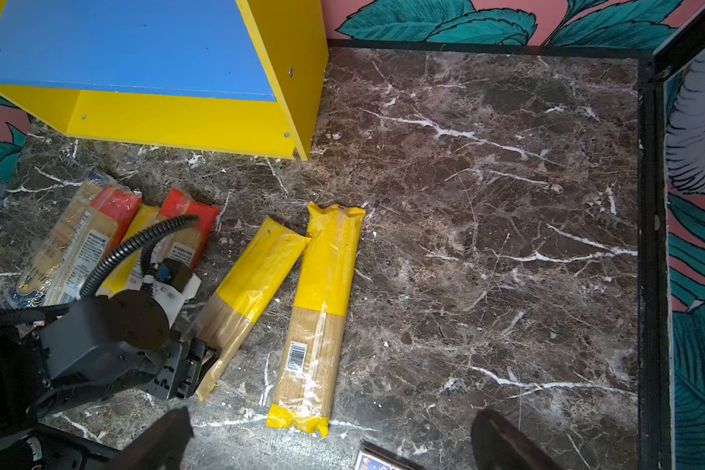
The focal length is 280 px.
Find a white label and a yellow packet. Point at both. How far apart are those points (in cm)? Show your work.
White label: pixel (94, 243), depth ≈ 45.9 cm
Yellow packet: pixel (308, 370), depth ≈ 39.6 cm
Difference in the image plane ≈ 38.9 cm
Depth difference = 45.9 − 39.6 = 6.3 cm
Straight-line distance = √(difference in the image plane² + depth difference²) = √(38.9² + 6.3²) = 39.4 cm
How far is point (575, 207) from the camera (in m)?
0.418
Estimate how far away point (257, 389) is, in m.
0.426
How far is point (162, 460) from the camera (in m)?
0.080
